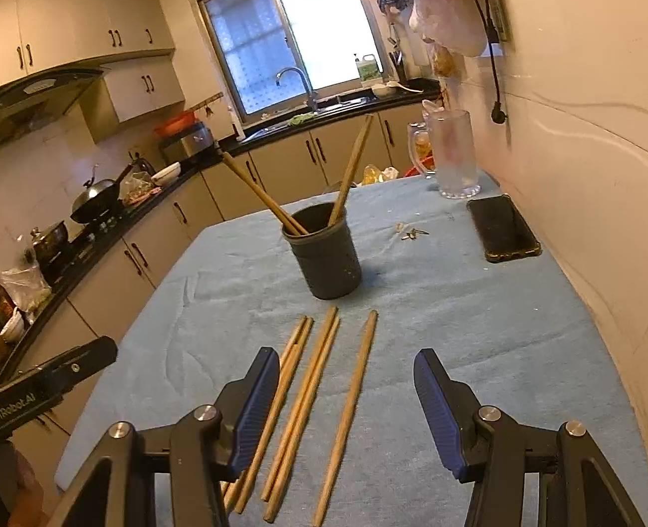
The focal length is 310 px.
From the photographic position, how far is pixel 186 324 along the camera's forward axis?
449 millimetres

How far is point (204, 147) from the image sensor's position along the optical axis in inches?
65.00

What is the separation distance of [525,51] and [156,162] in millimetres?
2237

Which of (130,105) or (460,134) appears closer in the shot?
(460,134)

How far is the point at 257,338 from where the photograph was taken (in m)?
0.372

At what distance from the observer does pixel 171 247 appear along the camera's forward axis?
1.401 metres

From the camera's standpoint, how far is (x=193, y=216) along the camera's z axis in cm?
160.4

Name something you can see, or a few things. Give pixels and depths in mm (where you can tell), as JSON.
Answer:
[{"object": "glass pitcher", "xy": [454, 156]}, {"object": "phone", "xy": [502, 228], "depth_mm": 377}]

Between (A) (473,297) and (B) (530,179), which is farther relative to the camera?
(B) (530,179)

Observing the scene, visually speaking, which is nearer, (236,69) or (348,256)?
(348,256)

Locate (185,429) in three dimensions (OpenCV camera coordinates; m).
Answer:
(-0.038, 0.044, 0.068)

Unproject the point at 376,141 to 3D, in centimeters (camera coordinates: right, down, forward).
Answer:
(25.9, -62.1, 146.3)

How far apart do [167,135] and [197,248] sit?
1.633m

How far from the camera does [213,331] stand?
41.2 centimetres

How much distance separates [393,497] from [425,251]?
316 mm

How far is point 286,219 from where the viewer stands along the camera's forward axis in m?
0.373

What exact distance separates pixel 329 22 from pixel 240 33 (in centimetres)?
66.3

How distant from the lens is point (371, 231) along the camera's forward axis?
1.613 feet
